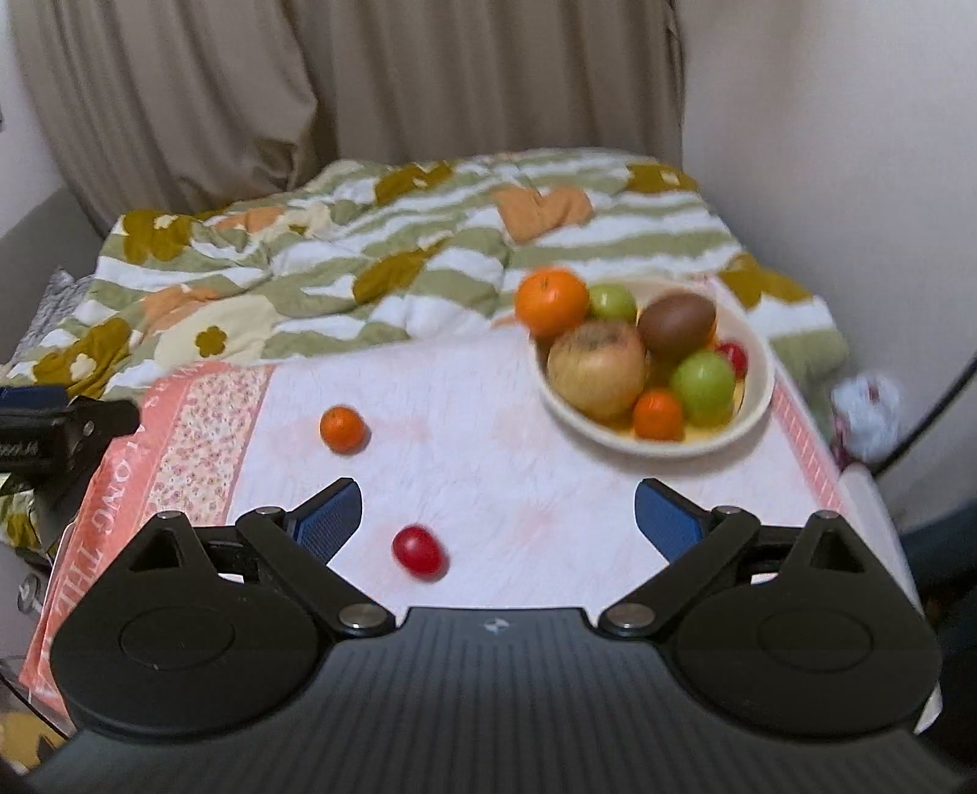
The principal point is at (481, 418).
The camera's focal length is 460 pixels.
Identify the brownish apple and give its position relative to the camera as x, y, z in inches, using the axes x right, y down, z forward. (2.7, -0.2, 11.7)
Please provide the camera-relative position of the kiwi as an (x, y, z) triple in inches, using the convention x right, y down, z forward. (5.1, -1.4, 11.9)
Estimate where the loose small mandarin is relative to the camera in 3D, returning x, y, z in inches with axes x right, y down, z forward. (-4.5, 1.6, 13.2)
